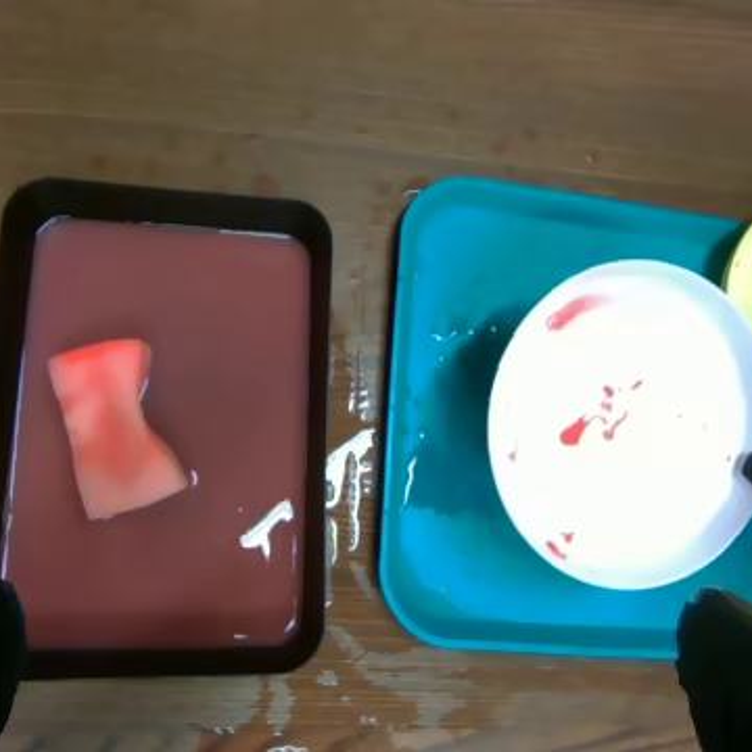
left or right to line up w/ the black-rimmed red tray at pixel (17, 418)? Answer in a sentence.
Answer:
The lateral correction needed for the black-rimmed red tray at pixel (17, 418) is to the left.
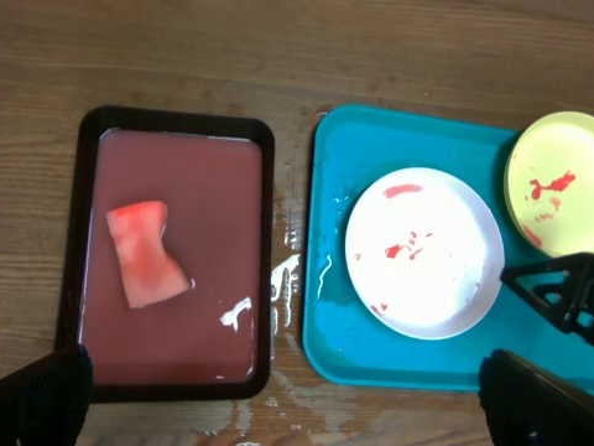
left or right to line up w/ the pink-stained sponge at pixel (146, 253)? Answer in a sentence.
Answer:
The lateral correction needed for the pink-stained sponge at pixel (146, 253) is to the left.
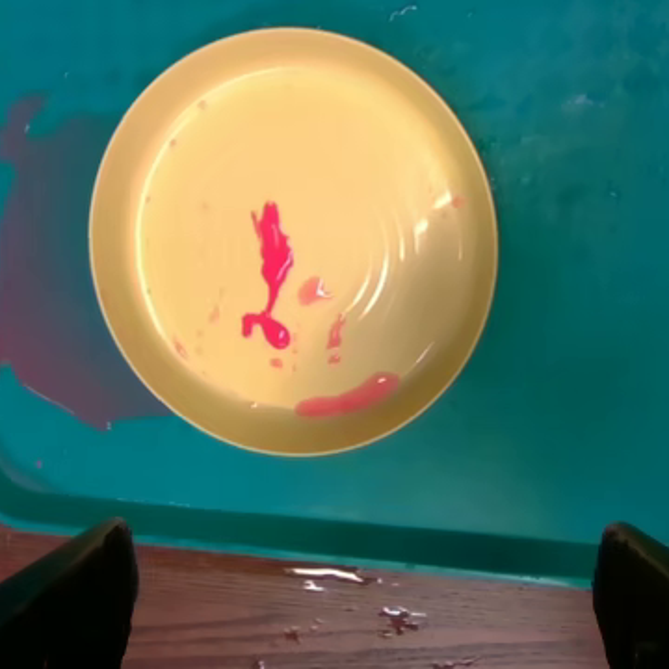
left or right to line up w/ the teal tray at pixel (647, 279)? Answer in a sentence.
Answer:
The lateral correction needed for the teal tray at pixel (647, 279) is to the right.
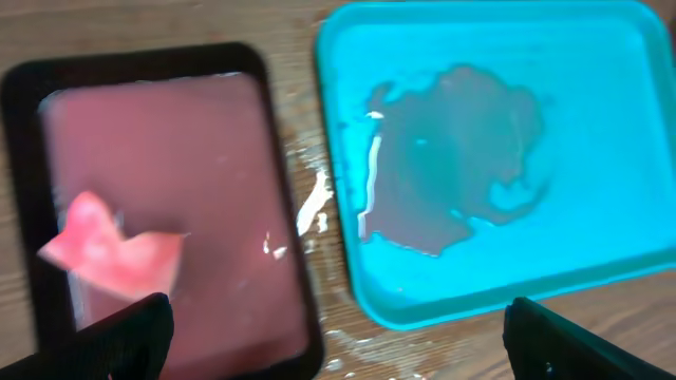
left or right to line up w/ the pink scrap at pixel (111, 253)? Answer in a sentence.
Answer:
The lateral correction needed for the pink scrap at pixel (111, 253) is to the left.
